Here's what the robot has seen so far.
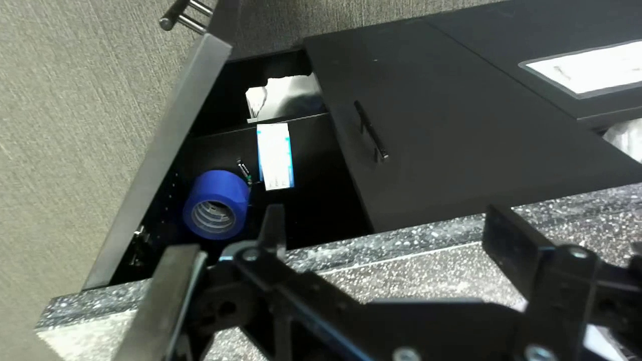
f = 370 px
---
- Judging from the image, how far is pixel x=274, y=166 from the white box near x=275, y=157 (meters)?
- About 0.019m.
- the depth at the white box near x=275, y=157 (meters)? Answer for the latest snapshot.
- About 0.660m.
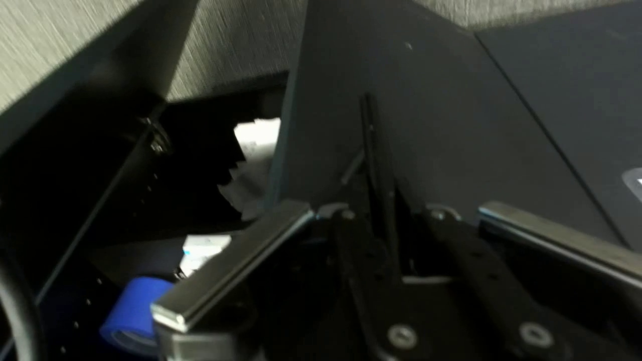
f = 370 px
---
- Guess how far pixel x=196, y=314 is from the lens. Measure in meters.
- About 0.083m.
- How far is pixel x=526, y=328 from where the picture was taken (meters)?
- About 0.074m.
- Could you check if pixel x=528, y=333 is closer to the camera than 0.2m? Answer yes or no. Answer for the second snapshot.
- Yes.
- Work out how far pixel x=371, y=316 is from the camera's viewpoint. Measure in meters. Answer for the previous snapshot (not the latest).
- About 0.082m.
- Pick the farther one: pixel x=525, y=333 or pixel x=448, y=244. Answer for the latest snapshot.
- Pixel x=448, y=244.
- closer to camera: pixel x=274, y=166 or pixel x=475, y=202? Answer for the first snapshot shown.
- Pixel x=475, y=202.
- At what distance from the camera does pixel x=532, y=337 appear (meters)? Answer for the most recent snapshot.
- About 0.072m.
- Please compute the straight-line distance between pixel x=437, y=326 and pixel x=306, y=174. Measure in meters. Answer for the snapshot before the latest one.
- About 0.616m.
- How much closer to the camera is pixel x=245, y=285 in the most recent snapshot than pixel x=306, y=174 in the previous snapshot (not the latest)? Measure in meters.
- 0.603m.
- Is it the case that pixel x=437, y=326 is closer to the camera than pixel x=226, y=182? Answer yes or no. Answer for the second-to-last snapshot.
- Yes.
